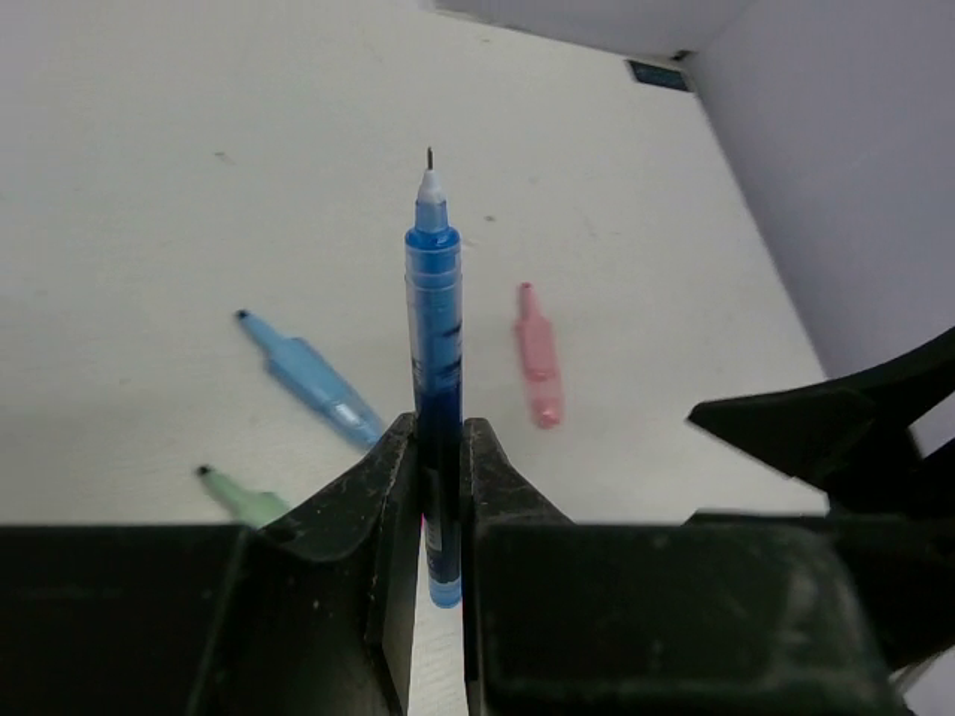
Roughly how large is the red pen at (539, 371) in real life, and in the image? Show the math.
Physical size ≈ 11.7 cm
Edges: (525, 282), (549, 426)
Apparent size = √((549 - 525)² + (426 - 282)²) = 146 px
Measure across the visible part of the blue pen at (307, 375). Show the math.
Physical size ≈ 2.7 cm
Edges: (293, 392), (323, 359)
Apparent size = √((323 - 293)² + (392 - 359)²) = 45 px
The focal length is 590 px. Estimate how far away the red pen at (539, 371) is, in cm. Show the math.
Depth = focal length × physical size / apparent size = 590 × 11.7 / 146 = 47.3 cm
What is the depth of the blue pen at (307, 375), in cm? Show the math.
Depth = focal length × physical size / apparent size = 590 × 2.7 / 45 = 35.4 cm
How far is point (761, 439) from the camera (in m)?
0.280
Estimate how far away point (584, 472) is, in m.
0.441
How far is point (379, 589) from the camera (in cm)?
6.8
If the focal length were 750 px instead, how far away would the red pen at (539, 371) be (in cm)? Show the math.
Depth = focal length × physical size / apparent size = 750 × 11.7 / 146 = 60.1 cm
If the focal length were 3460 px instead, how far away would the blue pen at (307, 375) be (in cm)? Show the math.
Depth = focal length × physical size / apparent size = 3460 × 2.7 / 45 = 207.6 cm
